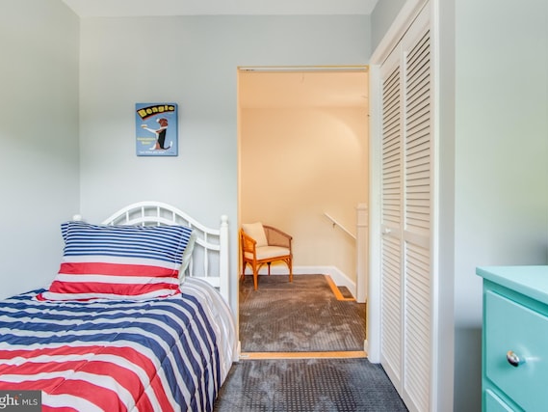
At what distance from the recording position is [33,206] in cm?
176

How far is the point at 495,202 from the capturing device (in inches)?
41.9

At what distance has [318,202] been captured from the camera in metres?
4.45

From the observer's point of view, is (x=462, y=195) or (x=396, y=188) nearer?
(x=462, y=195)

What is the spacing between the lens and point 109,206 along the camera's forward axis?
7.04 feet

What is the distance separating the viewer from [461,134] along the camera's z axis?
1063mm

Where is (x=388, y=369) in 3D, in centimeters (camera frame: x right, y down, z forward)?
(74, 105, 185)

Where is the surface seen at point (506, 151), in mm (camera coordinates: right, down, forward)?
(869, -205, 1062)

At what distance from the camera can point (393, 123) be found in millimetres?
1784

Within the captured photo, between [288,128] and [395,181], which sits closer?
[395,181]

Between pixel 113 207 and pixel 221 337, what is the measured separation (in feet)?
3.94

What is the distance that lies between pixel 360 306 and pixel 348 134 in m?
2.52

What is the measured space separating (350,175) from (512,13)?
3.36 m

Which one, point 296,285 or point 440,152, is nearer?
point 440,152

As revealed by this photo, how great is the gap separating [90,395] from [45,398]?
10cm

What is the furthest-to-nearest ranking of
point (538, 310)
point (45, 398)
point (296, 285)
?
point (296, 285) > point (45, 398) > point (538, 310)

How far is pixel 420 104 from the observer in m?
1.38

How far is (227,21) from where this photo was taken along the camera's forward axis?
2084 millimetres

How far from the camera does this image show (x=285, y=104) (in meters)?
4.26

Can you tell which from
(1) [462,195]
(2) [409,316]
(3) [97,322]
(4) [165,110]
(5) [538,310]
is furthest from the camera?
(4) [165,110]

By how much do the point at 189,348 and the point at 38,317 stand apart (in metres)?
0.67

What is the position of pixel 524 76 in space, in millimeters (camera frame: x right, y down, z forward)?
(933, -481, 1055)

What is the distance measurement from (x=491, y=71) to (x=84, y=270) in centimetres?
208
